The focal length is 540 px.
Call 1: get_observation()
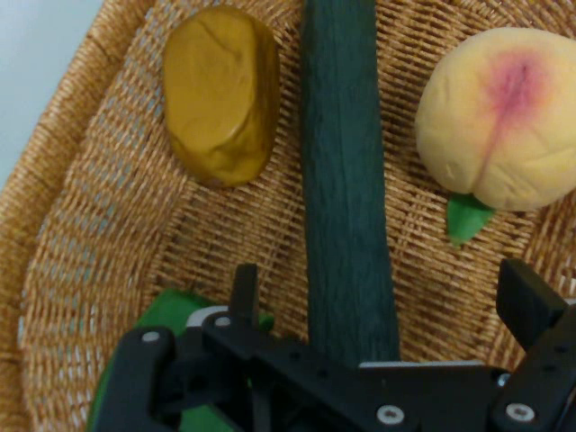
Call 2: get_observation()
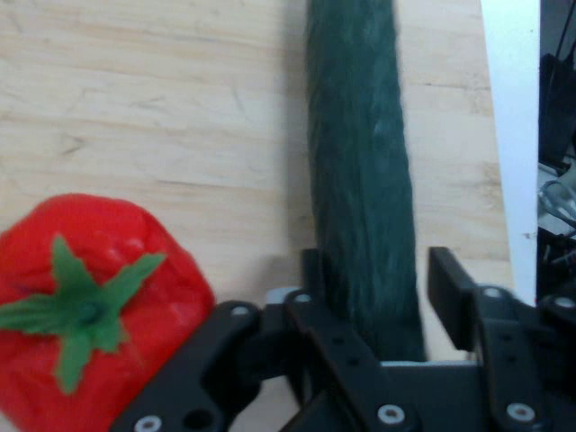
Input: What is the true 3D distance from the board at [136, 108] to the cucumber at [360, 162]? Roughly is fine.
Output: 4 inches
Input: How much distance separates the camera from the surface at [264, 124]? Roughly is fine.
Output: 9 inches
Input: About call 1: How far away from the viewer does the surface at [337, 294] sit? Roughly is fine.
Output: 9 inches
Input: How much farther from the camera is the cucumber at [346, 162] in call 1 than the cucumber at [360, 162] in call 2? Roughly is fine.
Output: 2 inches
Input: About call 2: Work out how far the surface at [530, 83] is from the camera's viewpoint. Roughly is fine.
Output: 11 inches
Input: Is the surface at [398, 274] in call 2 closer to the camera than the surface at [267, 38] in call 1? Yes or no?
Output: yes
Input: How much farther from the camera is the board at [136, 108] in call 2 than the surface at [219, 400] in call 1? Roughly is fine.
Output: 4 inches
